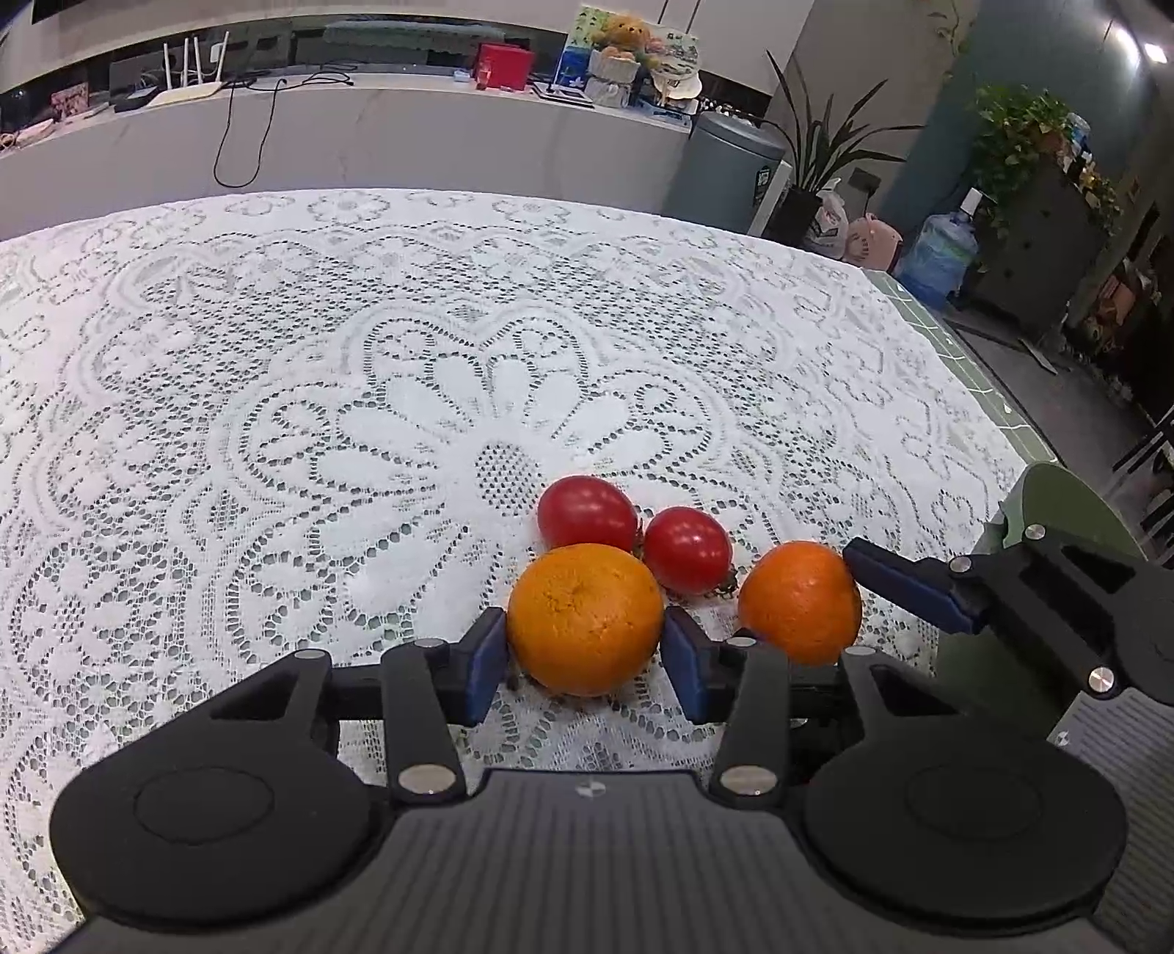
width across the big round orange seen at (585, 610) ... 4 cm.
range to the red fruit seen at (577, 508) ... 18 cm.
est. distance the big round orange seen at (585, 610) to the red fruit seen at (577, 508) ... 5 cm.
